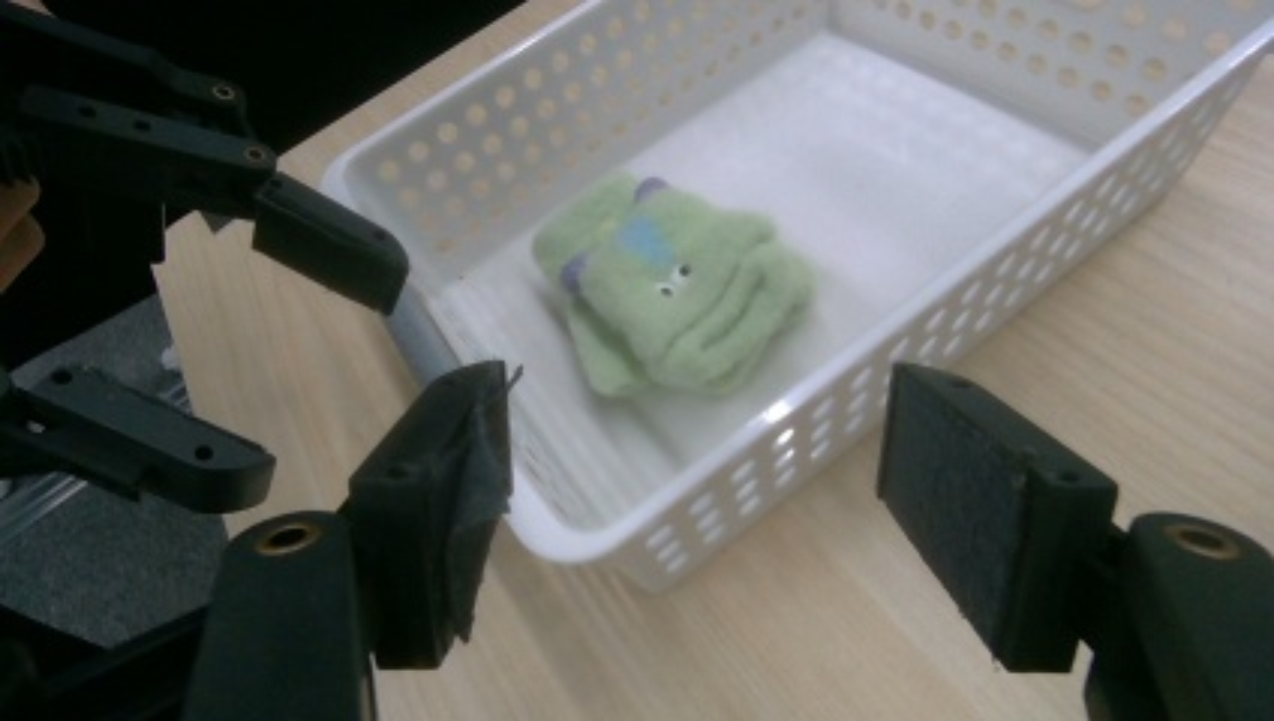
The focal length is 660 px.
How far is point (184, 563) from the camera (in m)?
1.118
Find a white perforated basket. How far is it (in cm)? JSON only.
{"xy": [947, 136], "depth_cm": 30.0}
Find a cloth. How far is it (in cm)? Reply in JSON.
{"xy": [683, 280], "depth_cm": 24.3}
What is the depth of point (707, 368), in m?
0.221
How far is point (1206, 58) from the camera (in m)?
0.230
